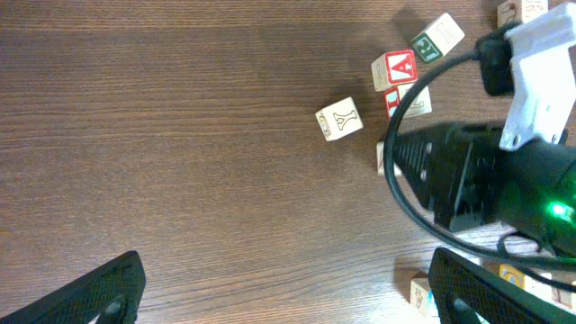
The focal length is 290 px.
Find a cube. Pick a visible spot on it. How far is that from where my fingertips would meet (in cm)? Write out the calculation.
Where the fingertips would meet: pixel (285, 266), depth: about 9.5 cm
Cube: pixel (435, 41), depth: about 27.7 cm
Ahead = object depth - fingertip depth = 27.7 - 9.5 = 18.2 cm
Right of the fingertips: about 14.1 cm
Down from the fingertips: about -14.9 cm
Distance = sqrt(ahead^2 + right^2 + down^2) = sqrt(18.2^2 + 14.1^2 + (-14.9)^2) = 27.4 cm
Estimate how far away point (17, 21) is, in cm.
26.1
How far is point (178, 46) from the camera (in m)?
0.278
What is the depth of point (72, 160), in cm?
26.7
